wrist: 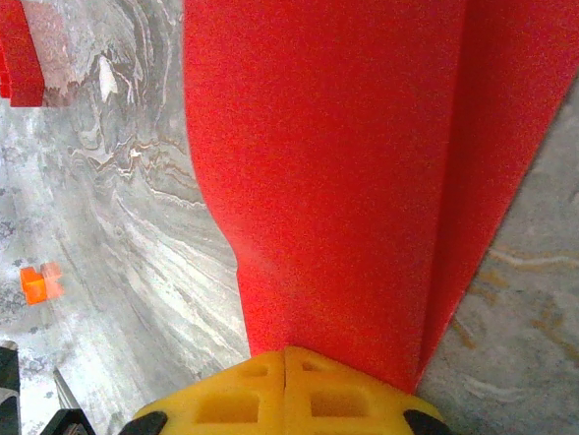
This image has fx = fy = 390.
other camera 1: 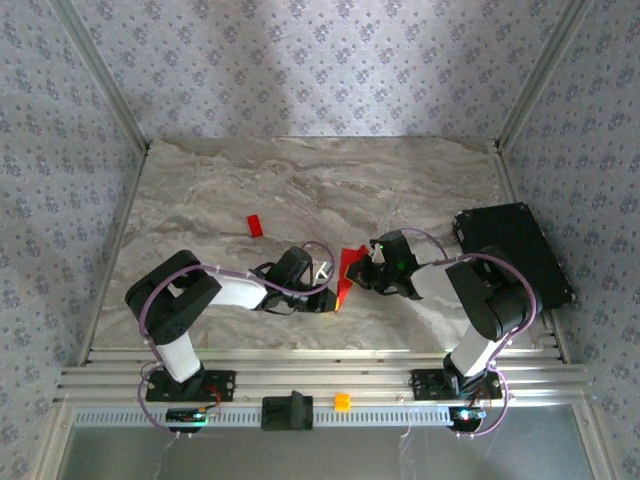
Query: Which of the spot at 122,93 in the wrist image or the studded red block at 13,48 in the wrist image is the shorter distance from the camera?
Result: It looks like the spot at 122,93 in the wrist image is nearer.
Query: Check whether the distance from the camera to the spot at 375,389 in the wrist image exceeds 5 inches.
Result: No.
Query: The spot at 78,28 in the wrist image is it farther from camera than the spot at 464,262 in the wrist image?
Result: Yes.
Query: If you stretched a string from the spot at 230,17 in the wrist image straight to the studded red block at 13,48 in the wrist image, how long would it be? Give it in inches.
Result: ~9.5 inches
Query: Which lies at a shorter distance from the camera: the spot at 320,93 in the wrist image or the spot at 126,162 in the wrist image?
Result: Pretty sure it's the spot at 320,93 in the wrist image.
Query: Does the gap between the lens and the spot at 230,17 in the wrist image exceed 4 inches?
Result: No.
